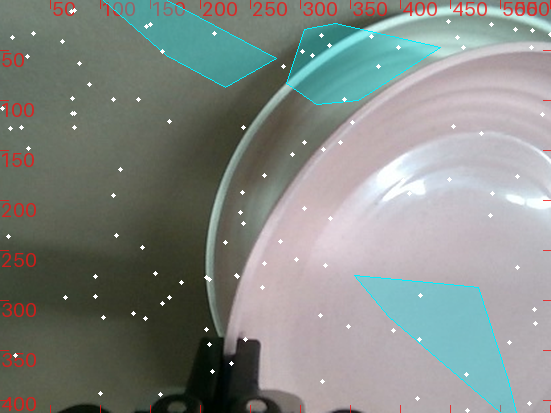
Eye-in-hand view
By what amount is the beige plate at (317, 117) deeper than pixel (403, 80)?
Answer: 43 millimeters
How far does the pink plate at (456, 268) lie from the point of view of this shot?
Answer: 199 millimeters
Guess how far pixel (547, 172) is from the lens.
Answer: 193 millimeters
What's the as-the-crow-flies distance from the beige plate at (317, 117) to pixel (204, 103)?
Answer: 45 millimeters
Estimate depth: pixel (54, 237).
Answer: 205 millimeters
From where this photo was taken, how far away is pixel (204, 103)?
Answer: 201 millimeters
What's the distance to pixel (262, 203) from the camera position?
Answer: 201 millimeters
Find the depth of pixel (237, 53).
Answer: 198 millimeters
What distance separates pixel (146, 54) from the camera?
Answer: 191 millimeters
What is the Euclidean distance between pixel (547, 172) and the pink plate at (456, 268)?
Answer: 49 millimeters
